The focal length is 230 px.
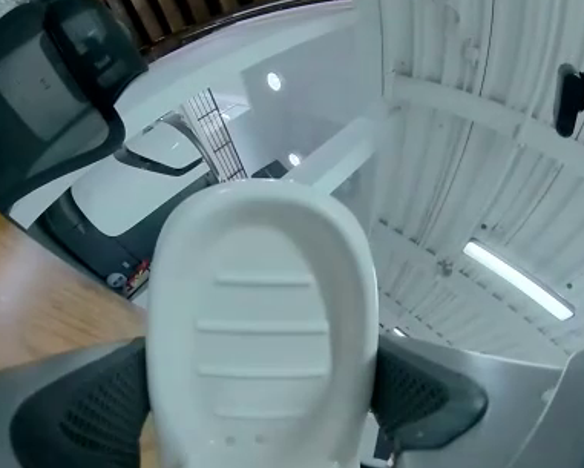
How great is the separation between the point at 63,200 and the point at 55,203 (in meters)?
0.05

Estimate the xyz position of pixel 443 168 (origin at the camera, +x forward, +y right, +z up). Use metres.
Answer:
(1.957, 1.423, 0.599)

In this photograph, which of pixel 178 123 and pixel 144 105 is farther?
pixel 178 123

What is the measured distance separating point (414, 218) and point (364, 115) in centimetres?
143.0

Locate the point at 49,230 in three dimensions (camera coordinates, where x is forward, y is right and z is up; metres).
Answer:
(0.837, -1.272, 0.011)

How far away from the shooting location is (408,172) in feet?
7.62

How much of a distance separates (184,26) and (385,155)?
7.466 ft

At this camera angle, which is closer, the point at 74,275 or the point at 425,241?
the point at 74,275

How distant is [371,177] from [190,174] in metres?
1.84

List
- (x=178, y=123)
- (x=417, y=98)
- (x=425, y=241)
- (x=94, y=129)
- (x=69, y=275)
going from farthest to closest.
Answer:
(x=425, y=241) → (x=417, y=98) → (x=178, y=123) → (x=94, y=129) → (x=69, y=275)

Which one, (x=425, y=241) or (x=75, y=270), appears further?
(x=425, y=241)

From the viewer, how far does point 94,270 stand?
1080mm

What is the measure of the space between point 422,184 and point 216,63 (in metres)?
2.22

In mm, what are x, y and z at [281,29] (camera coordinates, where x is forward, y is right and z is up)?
(1007, -25, 1103)

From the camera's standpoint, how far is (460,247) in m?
2.40

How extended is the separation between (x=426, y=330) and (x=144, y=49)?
610.6 centimetres

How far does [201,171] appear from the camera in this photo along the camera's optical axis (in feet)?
4.52

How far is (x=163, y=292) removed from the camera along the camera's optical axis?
0.06 meters

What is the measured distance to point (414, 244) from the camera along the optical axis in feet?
9.71

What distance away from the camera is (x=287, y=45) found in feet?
3.48

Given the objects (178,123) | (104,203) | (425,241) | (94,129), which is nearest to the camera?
(94,129)

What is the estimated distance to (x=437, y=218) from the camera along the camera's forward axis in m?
2.40

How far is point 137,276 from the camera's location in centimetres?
131.4
